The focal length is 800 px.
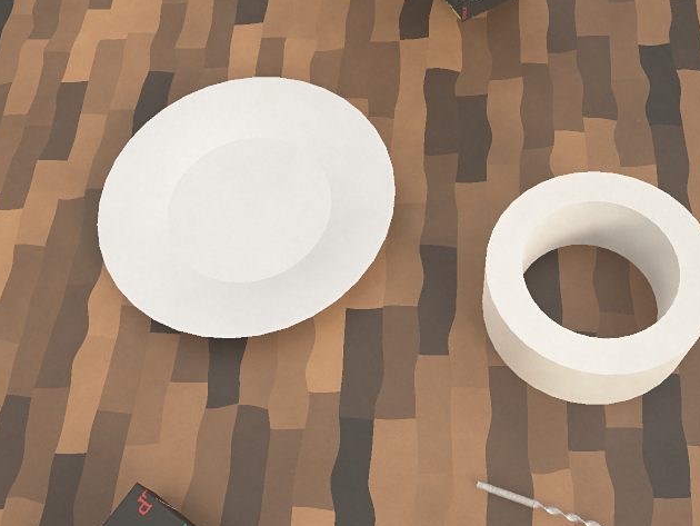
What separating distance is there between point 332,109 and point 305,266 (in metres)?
0.107

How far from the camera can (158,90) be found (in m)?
0.543

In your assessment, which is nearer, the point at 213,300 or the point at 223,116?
the point at 213,300

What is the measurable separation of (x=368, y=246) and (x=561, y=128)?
14.6 centimetres

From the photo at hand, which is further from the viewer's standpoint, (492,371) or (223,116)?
(223,116)

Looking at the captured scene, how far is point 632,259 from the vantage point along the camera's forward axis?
445mm

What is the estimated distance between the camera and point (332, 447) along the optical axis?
420mm

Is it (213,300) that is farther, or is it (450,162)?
(450,162)

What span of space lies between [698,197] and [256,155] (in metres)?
0.266

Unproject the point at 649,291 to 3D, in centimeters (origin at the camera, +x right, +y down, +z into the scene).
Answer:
(16.5, 1.6, 43.9)

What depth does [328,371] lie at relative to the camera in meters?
0.439

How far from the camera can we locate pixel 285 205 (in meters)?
0.486

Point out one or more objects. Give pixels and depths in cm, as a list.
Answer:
- plate [246,207]: 48.8 cm

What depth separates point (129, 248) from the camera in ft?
1.557

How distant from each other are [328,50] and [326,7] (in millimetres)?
40

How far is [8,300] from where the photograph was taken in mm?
483

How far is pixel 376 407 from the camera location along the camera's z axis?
42.7cm

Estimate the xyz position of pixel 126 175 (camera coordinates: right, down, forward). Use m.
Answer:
(-0.140, -0.055, 0.497)
